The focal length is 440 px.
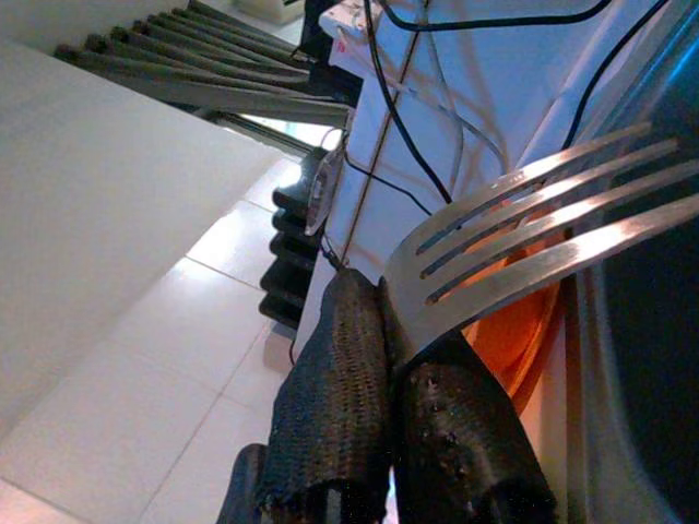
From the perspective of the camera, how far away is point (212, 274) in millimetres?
1093

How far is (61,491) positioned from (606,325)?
90.2 cm

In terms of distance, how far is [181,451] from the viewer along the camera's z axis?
0.829m

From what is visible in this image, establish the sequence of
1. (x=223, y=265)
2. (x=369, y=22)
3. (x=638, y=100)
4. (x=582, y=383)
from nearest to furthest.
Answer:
1. (x=582, y=383)
2. (x=638, y=100)
3. (x=369, y=22)
4. (x=223, y=265)

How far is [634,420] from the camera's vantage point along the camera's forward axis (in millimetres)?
213

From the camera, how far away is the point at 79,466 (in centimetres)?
78.3

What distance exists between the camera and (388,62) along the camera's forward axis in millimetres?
452

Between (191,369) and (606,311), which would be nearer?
(606,311)

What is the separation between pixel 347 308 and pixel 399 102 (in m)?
0.460

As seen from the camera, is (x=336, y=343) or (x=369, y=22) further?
(x=369, y=22)

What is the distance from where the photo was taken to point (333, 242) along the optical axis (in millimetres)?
658

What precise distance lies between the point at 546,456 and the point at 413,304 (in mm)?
234

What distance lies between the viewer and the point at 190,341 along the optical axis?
0.969 meters

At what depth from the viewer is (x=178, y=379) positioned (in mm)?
912

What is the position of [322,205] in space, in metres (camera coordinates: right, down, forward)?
(-0.033, -0.065, 0.573)

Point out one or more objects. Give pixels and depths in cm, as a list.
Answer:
- fork [530,268]: 6.7 cm

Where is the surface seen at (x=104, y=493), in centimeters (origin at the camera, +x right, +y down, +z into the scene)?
(-43.2, 42.4, 76.3)

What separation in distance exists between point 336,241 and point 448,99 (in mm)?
268
